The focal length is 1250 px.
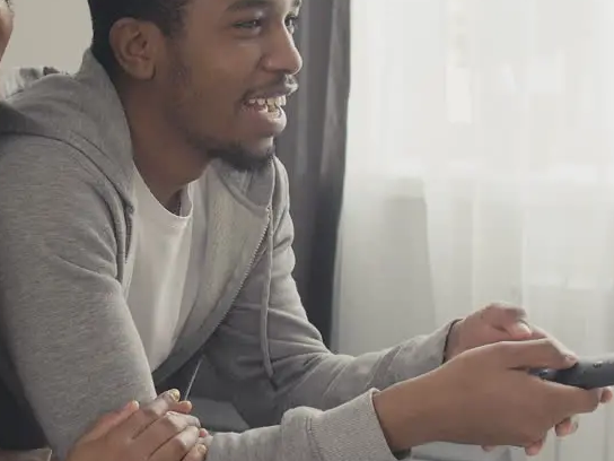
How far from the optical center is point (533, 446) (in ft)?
4.02

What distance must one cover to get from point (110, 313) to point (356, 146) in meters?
1.37

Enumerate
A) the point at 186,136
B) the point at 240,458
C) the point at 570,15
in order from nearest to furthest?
the point at 240,458
the point at 186,136
the point at 570,15

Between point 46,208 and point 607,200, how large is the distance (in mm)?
1347

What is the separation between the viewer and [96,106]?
4.43 feet

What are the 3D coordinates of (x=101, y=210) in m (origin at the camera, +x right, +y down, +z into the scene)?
(-0.21, -0.02, 1.26)

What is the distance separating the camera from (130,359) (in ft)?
3.89

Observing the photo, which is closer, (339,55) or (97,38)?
(97,38)

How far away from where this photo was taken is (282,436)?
1.21 meters

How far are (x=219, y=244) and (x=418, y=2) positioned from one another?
3.43 ft

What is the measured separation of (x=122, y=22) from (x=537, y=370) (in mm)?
626

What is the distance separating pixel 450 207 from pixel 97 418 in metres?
1.35

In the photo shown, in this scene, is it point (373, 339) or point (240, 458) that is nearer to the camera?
point (240, 458)

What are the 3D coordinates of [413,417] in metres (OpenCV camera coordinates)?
(0.10, 0.18, 1.19)

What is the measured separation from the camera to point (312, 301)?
8.22 feet

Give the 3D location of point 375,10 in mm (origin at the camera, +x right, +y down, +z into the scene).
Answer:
(133, -433, 2471)

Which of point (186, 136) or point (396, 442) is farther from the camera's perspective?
point (186, 136)

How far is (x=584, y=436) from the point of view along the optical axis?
2.39 meters

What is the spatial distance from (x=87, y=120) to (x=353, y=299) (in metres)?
1.32

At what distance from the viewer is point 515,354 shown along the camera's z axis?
3.93ft

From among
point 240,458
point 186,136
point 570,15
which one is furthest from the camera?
point 570,15

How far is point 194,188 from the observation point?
1.55 metres

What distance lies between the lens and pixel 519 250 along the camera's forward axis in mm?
2369
